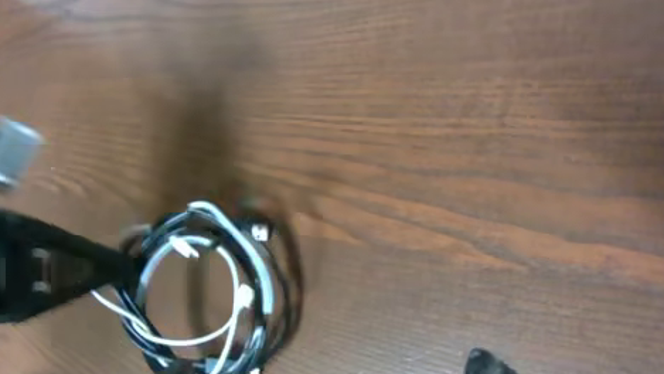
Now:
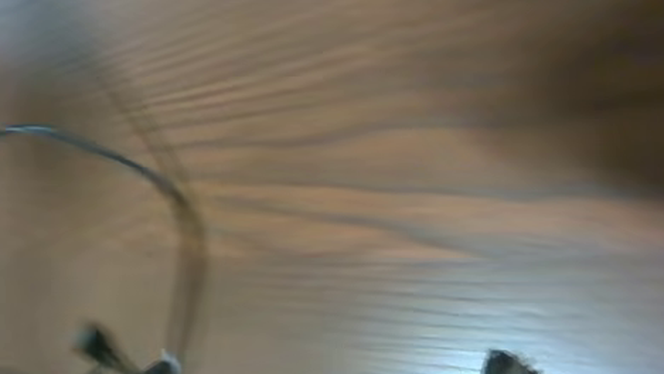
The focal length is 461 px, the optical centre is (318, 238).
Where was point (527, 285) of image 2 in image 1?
[612, 328]
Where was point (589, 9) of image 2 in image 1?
out of view
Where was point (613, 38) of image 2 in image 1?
out of view
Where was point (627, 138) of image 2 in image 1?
out of view
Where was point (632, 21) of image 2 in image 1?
out of view
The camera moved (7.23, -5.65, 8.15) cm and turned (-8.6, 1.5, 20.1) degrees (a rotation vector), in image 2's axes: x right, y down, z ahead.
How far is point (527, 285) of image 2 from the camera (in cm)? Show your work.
In image 1: (612, 328)
Lens distortion: small
With the camera's turn undone = (612, 328) rotated by (8.6, -1.5, -20.1) degrees = (596, 156)
Parallax in y = 156 - 285 = -129 px
Pixels from centre = 156 - 238 = -82 px
Depth = (focal length * move down - pixels from centre * move ahead) / parallax = (461 * (-5.65) - (-82) * 8.15) / (-129) = (-2604.65 - (-668.3)) / (-129) = -1936.35 / (-129) = 15.0 cm
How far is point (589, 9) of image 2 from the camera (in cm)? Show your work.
In image 1: out of view, so can't triangulate
Depth ≈ 13.1 cm
